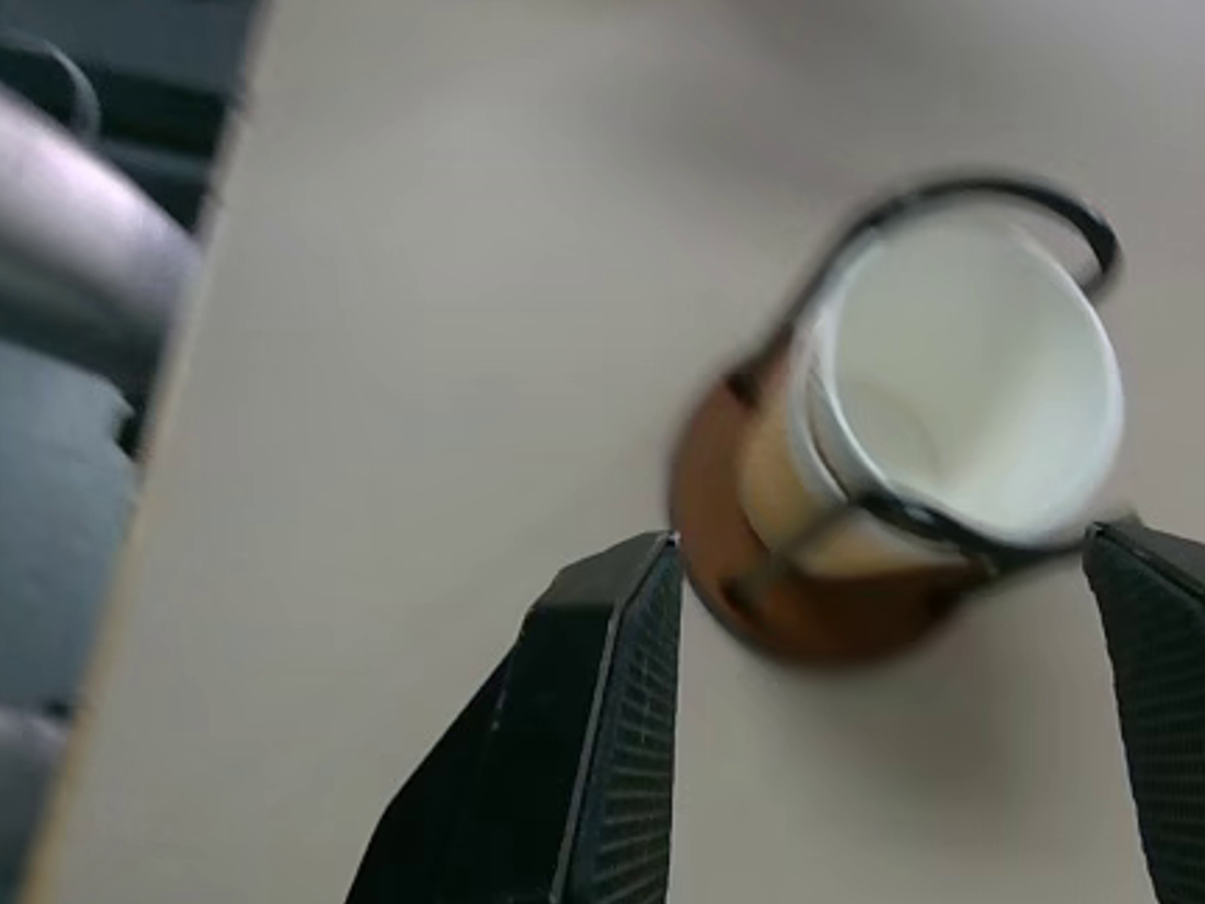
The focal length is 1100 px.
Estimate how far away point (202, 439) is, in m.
0.294
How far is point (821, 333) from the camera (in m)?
0.236
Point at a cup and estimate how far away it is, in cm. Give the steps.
Position in the image: (977, 364)
Opposite edges: (788, 382), (1120, 386)
Size in pixels = √((1120 - 788)² + (386 - 382)²) = 332 px
Actual size ≈ 7.9 cm
Distance from the camera = focal length · actual size / size in pixels = 1100 · 7.9 / 332 = 26.2 cm
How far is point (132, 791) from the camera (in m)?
0.267
